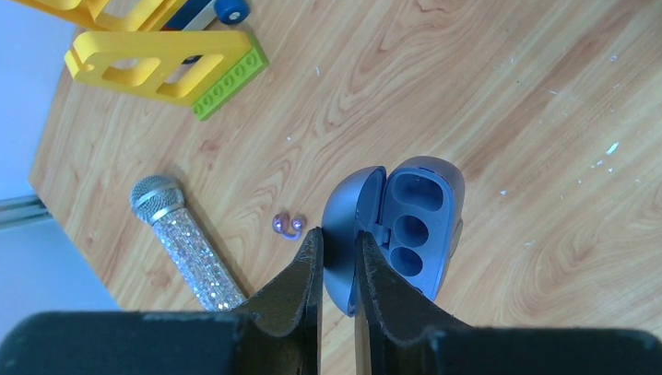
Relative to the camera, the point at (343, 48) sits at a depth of 31.7 cm.
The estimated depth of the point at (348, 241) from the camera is 14.2 cm.
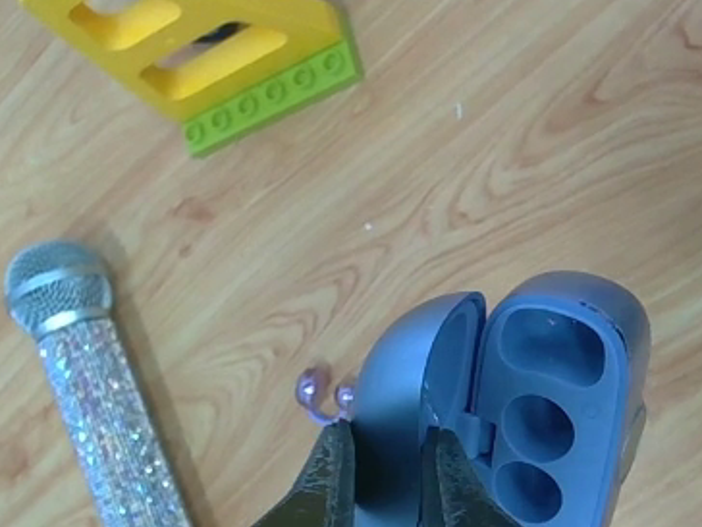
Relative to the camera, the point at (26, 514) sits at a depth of 46.8 cm.
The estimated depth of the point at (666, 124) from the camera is 32.5 cm.
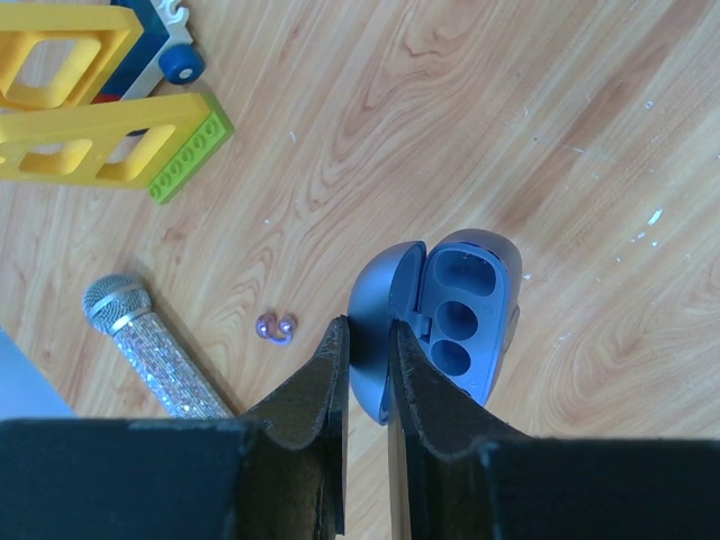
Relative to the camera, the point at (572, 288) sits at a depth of 26.2 cm.
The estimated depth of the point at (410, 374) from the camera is 10.0 cm.
